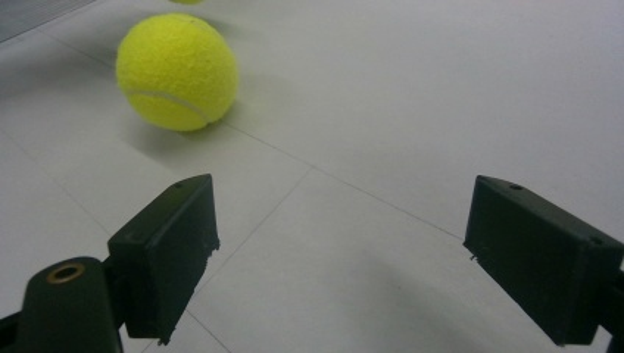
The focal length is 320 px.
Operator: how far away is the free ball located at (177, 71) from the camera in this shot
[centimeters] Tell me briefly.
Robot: Depth: 16.3 cm.
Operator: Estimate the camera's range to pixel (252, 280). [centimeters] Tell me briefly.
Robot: Around 14.1 cm.
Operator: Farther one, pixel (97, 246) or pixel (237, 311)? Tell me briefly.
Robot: Pixel (97, 246) is more distant.
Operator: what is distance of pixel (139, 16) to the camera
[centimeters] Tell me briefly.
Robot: The depth is 33.9 cm.
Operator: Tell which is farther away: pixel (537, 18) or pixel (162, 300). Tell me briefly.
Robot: The farther one is pixel (537, 18).
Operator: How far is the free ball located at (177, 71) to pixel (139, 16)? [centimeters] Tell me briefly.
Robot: Somewhere around 24.0 cm.
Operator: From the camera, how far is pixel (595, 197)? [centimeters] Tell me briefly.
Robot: 14.8 cm from the camera.
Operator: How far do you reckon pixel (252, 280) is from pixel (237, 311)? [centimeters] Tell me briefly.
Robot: Just about 1.4 cm.
